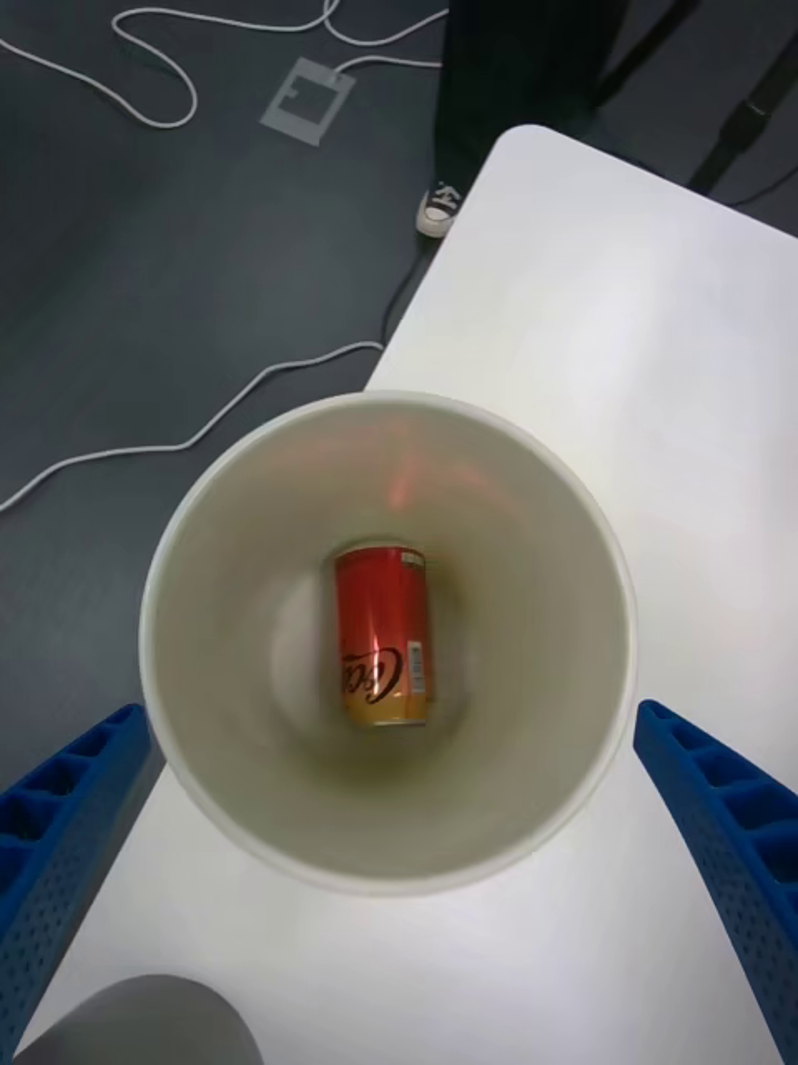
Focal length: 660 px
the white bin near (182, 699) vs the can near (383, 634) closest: The white bin
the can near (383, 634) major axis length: 0.12 meters
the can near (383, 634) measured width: 0.06 meters
